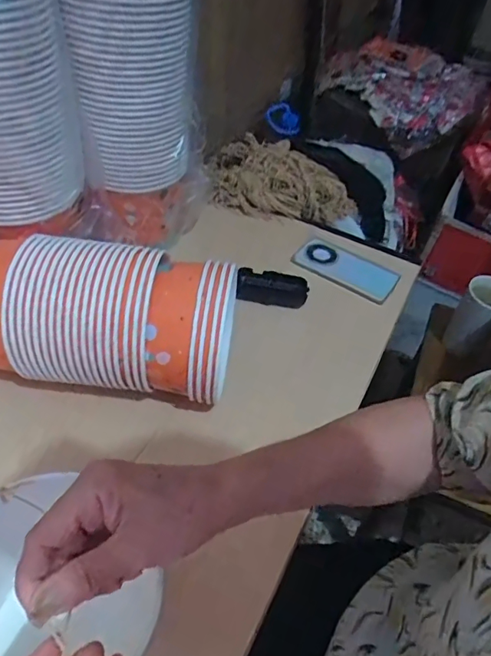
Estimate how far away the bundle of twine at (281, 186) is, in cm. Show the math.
Edge pixels: (208, 175), (355, 204)
Actual size parallel to the image plane: about 28.1 cm
Size in pixels = sqrt((355 - 208)^2 + (204 - 175)^2) = 150 px
Focal length: about 490 px
Depth = focal length * actual size / size in pixels = 490 * 28.1 / 150 = 91.8 cm
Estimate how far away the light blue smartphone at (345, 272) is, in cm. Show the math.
Edge pixels: (301, 247), (392, 291)
Actual size parallel to the image plane: about 16.6 cm
Size in pixels = sqrt((392 - 301)^2 + (291 - 247)^2) = 101 px
Depth = focal length * actual size / size in pixels = 490 * 16.6 / 101 = 80.5 cm
